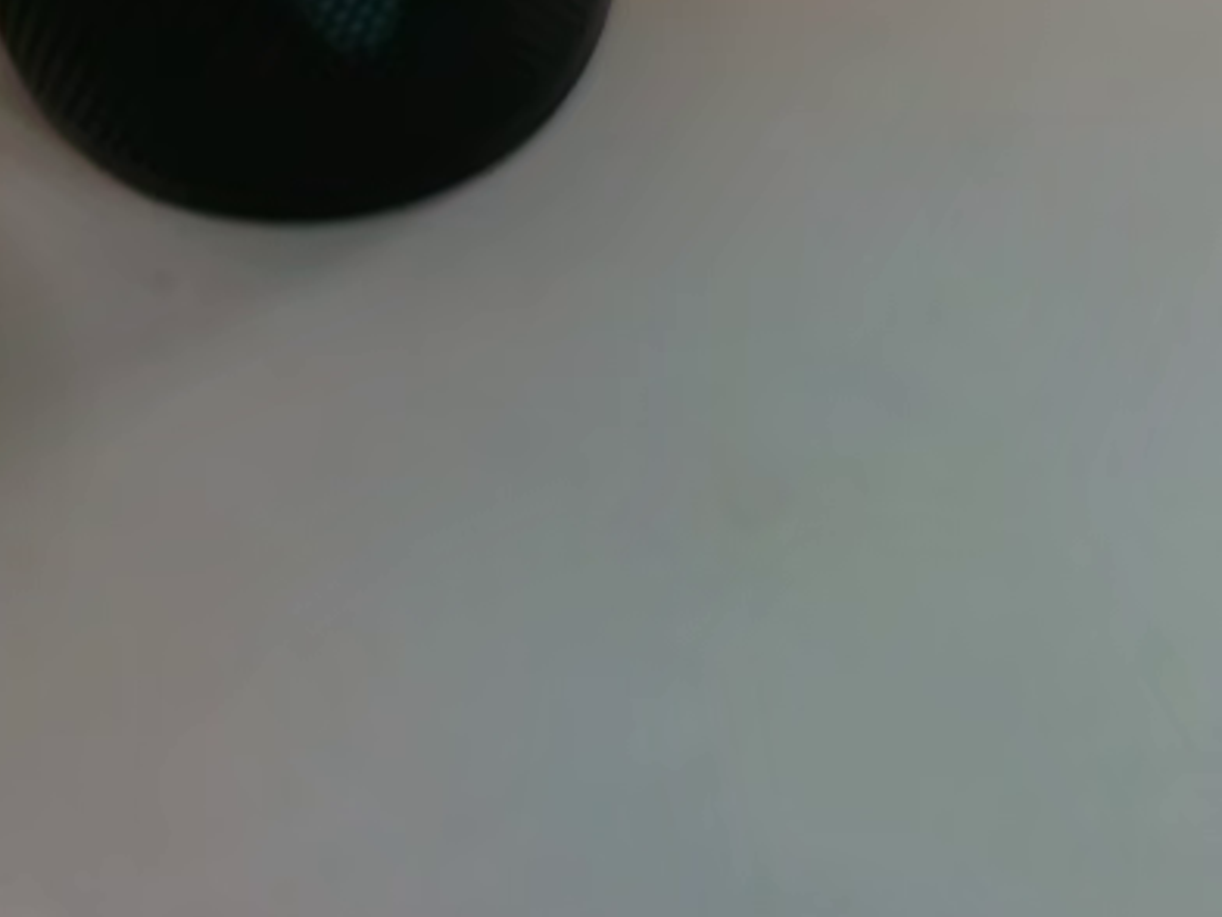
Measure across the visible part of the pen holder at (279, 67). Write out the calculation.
Real size ≈ 6.9 cm
Opposite edges: (7, 49), (593, 49)
Size in the image = 593 − 7 = 586 px
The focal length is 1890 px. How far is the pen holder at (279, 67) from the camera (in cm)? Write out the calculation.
Distance from the camera = focal length × real size ÷ size in the image = 1890 × 6.9 ÷ 586 = 22.3 cm
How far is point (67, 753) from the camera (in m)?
0.214
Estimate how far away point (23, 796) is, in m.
0.212
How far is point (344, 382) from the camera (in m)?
0.231
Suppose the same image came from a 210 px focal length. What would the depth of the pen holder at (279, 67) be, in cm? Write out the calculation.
Distance from the camera = focal length × real size ÷ size in the image = 210 × 6.9 ÷ 586 = 2.5 cm
